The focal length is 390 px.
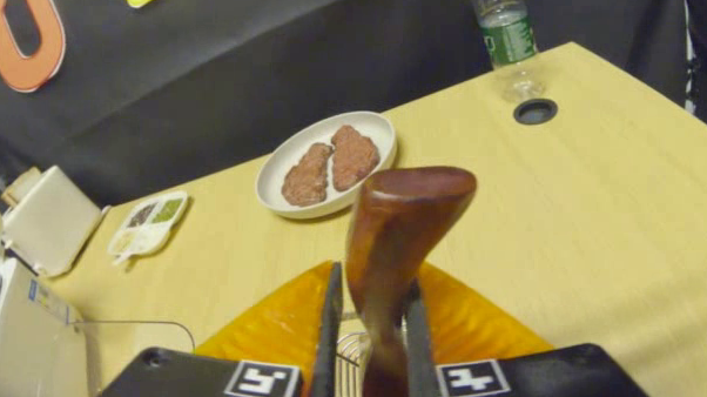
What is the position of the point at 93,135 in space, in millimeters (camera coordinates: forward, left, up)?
(693, 583, 121)

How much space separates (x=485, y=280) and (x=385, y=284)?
187 millimetres

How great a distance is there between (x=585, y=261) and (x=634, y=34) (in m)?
0.645

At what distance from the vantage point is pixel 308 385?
81mm

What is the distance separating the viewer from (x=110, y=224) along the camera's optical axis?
2.185 ft

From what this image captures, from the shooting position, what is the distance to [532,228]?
284 mm

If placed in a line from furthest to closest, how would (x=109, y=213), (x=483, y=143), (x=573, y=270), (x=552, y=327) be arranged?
(x=109, y=213) > (x=483, y=143) > (x=573, y=270) > (x=552, y=327)

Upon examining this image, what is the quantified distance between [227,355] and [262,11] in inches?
24.71

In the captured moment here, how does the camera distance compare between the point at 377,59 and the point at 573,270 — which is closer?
the point at 573,270

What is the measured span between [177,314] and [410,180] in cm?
40.2

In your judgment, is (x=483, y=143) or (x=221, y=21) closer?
(x=483, y=143)

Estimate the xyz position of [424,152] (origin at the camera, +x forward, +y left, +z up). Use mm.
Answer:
(436, -83, 60)

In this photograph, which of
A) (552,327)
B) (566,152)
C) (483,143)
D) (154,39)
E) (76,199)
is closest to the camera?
(552,327)

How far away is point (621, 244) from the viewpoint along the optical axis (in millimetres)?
227

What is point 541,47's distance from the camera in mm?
573

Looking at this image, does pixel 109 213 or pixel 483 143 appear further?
pixel 109 213

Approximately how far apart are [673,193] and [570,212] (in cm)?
9.4

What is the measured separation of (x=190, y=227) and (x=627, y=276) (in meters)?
0.532

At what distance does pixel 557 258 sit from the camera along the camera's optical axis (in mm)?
251

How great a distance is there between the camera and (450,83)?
0.637 meters

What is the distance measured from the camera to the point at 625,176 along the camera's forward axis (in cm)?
26.6

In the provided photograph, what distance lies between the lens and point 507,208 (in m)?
0.313

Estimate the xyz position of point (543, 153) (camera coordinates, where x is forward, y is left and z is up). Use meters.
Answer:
(0.341, -0.188, 0.043)
